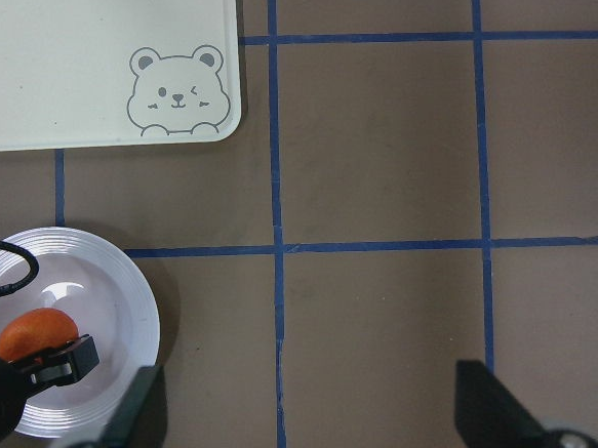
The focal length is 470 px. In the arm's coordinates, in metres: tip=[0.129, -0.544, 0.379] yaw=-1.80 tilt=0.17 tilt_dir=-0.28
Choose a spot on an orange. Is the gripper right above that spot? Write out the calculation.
Orange: pixel (40, 329)
Where the gripper would land: (282, 279)
Gap right in the image ≈ -0.239 m
Gap up in the image ≈ -0.038 m
Image right, in the arm's axes = (cos(yaw), sin(yaw)) = (cos(-1.80), sin(-1.80)) = (-0.227, -0.974)
Image up, in the arm's axes = (-sin(yaw), cos(yaw)) = (0.974, -0.227)
Move = gap right * image right + gap up * image up = -0.239 * (-0.227, -0.974) + (-0.038) * (0.974, -0.227) = (0.017, 0.241) m
Target = tip + move = (0.129, -0.544) + (0.017, 0.241) = (0.146, -0.303) m
Distance to move = sqrt(0.017^2 + 0.241^2) = 0.242 m
Lined up (within 0.02 m)? 0.242 >= 0.02, so no
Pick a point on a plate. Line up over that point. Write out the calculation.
Plate: pixel (88, 279)
Where the gripper would land: (282, 279)
Gap right in the image ≈ -0.213 m
Gap up in the image ≈ 0.006 m
Image right, in the arm's axes = (cos(yaw), sin(yaw)) = (cos(-1.80), sin(-1.80)) = (-0.227, -0.974)
Image up, in the arm's axes = (-sin(yaw), cos(yaw)) = (0.974, -0.227)
Move = gap right * image right + gap up * image up = -0.213 * (-0.227, -0.974) + 0.006 * (0.974, -0.227) = (0.054, 0.206) m
Target = tip + move = (0.129, -0.544) + (0.054, 0.206) = (0.183, -0.338) m
Distance to move = sqrt(0.054^2 + 0.206^2) = 0.213 m
Lined up before the move (within 0.02 m)? 0.213 >= 0.02, so no
